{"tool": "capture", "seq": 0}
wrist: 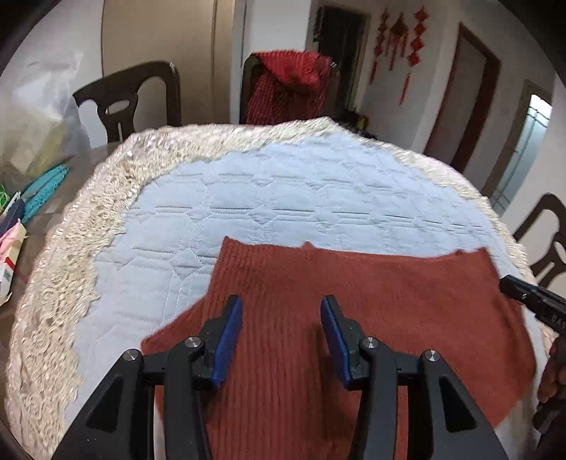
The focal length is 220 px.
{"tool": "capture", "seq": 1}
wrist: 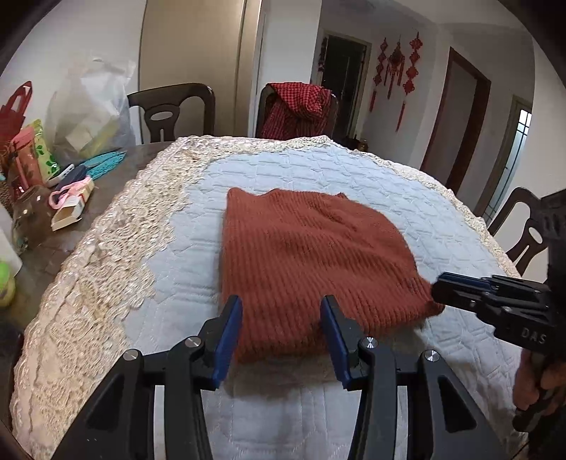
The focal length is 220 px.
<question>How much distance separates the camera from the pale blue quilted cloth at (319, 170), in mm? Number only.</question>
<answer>411</answer>
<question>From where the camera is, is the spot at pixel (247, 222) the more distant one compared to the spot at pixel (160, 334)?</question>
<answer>yes</answer>
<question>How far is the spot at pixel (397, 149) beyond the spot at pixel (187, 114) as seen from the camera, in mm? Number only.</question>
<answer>1484</answer>
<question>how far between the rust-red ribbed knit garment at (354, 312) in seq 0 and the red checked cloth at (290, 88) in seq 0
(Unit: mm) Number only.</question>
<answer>826</answer>
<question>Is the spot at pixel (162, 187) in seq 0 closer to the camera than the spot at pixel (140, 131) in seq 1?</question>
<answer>yes</answer>
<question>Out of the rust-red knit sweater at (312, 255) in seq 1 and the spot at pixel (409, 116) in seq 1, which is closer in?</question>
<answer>rust-red knit sweater at (312, 255) in seq 1</answer>
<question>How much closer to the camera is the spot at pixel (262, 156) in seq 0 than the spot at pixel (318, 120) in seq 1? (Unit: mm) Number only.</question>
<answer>622</answer>
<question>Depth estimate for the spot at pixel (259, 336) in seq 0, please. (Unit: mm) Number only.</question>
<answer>117</answer>
